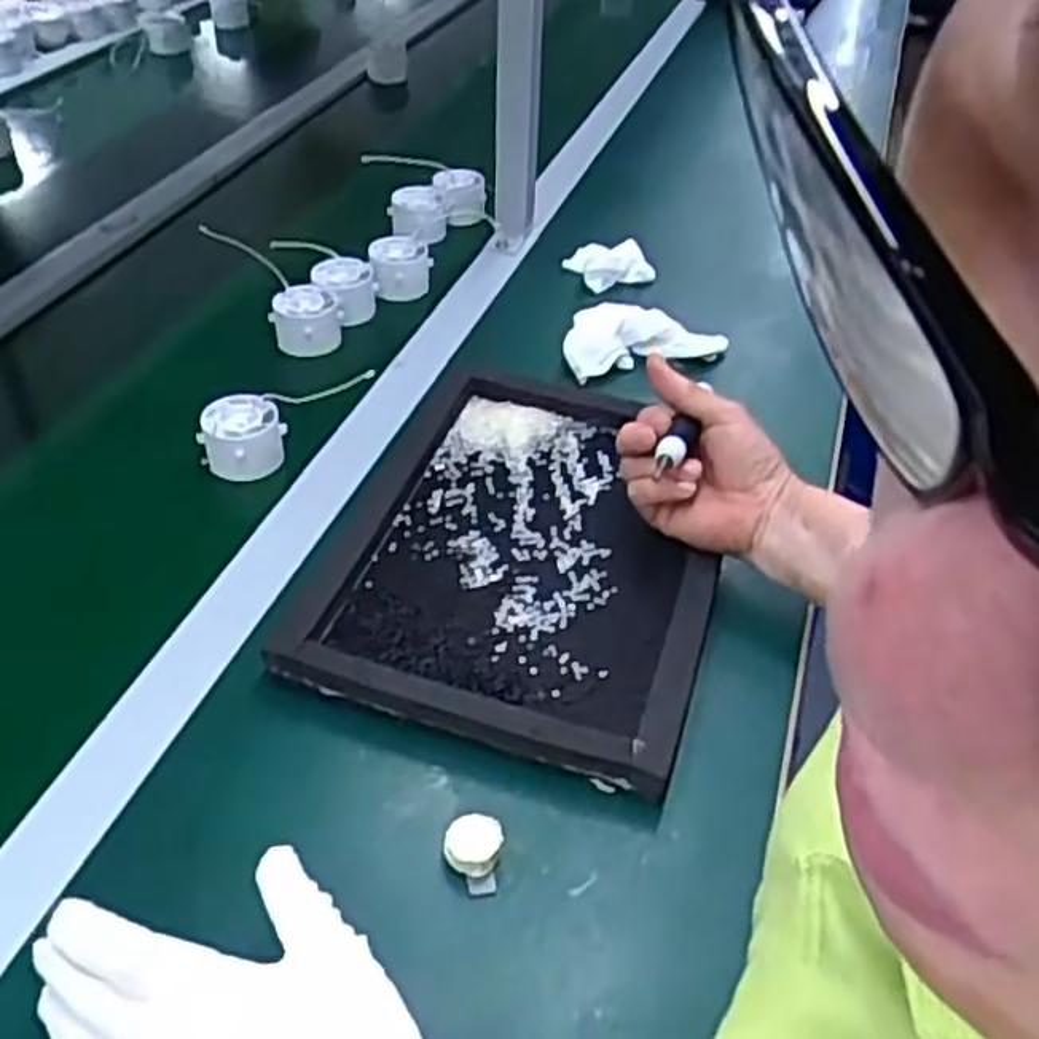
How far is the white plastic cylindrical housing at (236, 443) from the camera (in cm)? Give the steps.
Endpoints: (196, 434), (286, 434)
Actual size ≈ 6.1 cm
Apparent size = 286 - 196 = 90 px
Focal length ≈ 1010 px
Distance = focal length × actual size / apparent size = 1010 × 6.1 / 90 = 68.5 cm
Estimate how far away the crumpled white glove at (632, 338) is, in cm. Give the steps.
Endpoints: (566, 364), (725, 336)
Actual size ≈ 13.2 cm
Apparent size = √((725 - 566)² + (364 - 336)²) = 161 px
Distance = focal length × actual size / apparent size = 1010 × 13.2 / 161 = 82.8 cm
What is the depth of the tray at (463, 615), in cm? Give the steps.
Endpoints: (271, 635), (673, 767)
Actual size ≈ 26.0 cm
Apparent size = √((673 - 271)² + (767 - 635)²) = 423 px
Distance = focal length × actual size / apparent size = 1010 × 26.0 / 423 = 62.1 cm
